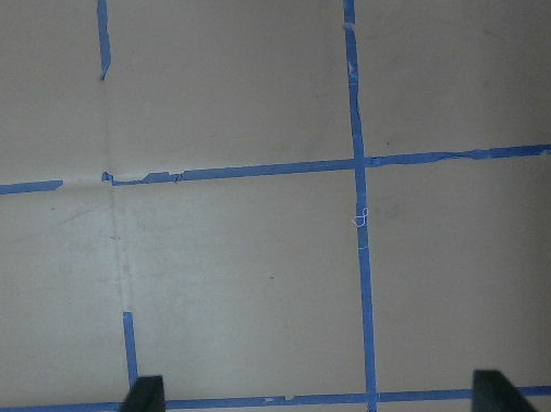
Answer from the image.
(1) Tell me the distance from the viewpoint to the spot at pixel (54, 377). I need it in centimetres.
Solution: around 54.2cm
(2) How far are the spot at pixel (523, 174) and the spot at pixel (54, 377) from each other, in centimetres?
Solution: around 52.4cm
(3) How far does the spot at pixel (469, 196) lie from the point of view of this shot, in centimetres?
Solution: around 49.5cm
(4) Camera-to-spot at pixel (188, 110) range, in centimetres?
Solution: around 50.6cm
